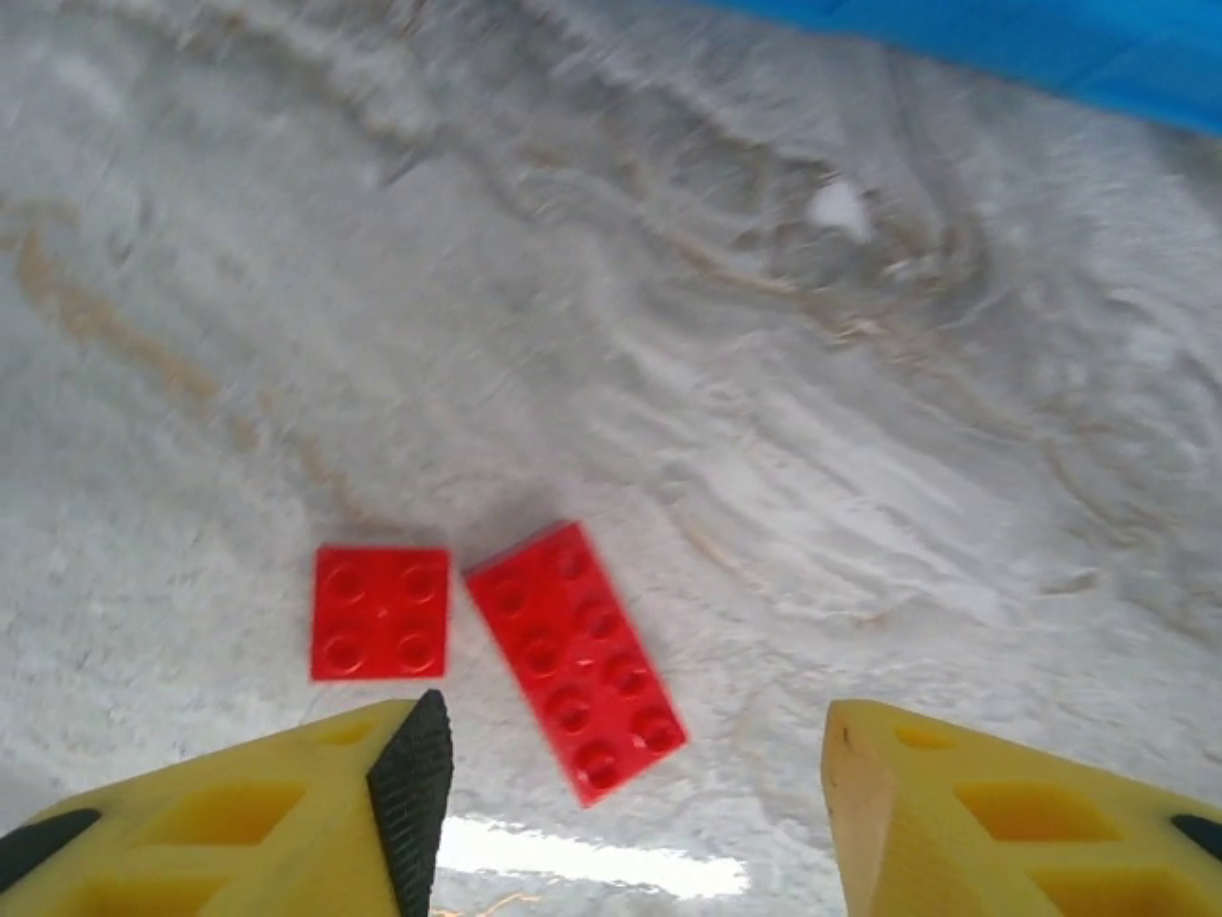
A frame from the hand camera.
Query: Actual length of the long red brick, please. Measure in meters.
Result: 0.064 m
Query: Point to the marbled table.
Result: (898, 402)
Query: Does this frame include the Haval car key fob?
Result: no
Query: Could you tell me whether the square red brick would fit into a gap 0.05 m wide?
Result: yes
